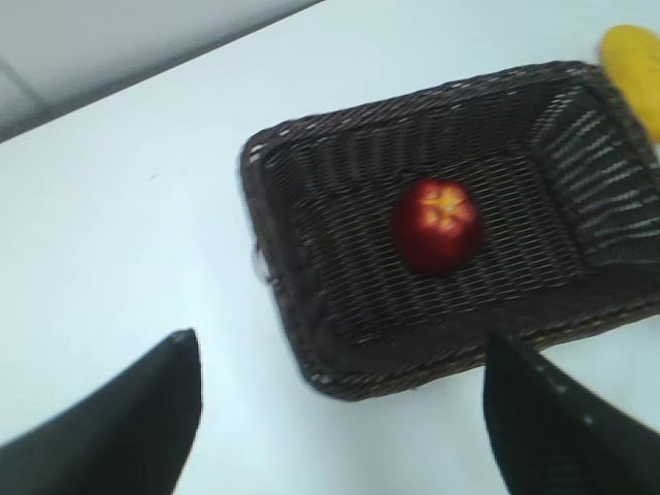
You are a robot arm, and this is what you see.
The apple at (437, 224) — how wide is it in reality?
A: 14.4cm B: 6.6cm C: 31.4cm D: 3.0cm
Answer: B
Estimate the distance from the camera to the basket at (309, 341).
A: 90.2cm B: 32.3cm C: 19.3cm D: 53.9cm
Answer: B
